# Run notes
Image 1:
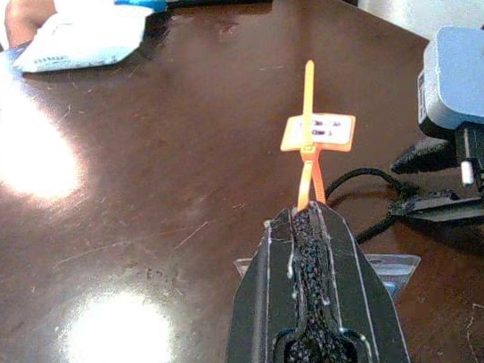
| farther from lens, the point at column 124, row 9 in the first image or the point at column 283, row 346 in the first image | The point at column 124, row 9 in the first image |
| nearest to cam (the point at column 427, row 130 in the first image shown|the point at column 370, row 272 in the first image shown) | The point at column 370, row 272 in the first image shown |
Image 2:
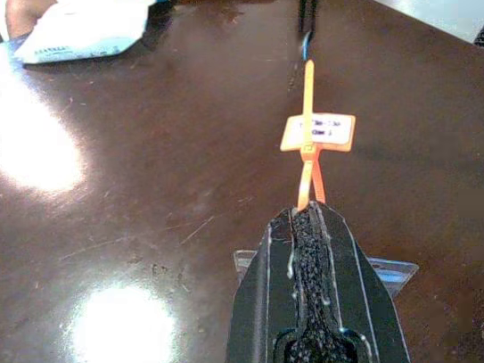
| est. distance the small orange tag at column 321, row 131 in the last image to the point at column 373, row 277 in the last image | 57 millimetres |
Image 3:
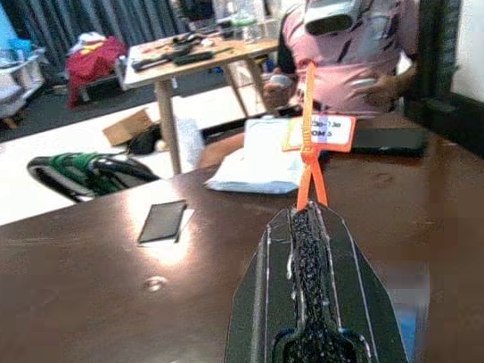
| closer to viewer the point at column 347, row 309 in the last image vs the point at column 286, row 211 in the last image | The point at column 347, row 309 in the last image |
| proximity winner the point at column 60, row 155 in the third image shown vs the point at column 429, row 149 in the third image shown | The point at column 429, row 149 in the third image shown |
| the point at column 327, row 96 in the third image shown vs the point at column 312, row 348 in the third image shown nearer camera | The point at column 312, row 348 in the third image shown |
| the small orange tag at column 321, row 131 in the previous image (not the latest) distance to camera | 118 millimetres |
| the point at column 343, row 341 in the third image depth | 64 millimetres |
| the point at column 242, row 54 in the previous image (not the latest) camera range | 404 millimetres |
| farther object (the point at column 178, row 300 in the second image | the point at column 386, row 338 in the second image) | The point at column 178, row 300 in the second image |
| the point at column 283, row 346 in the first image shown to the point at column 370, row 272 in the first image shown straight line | 25 millimetres |
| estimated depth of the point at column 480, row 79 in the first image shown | 145 millimetres |
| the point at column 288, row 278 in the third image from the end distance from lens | 75 millimetres |
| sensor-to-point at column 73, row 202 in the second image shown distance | 310 millimetres |
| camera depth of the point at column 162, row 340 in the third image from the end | 234 millimetres |
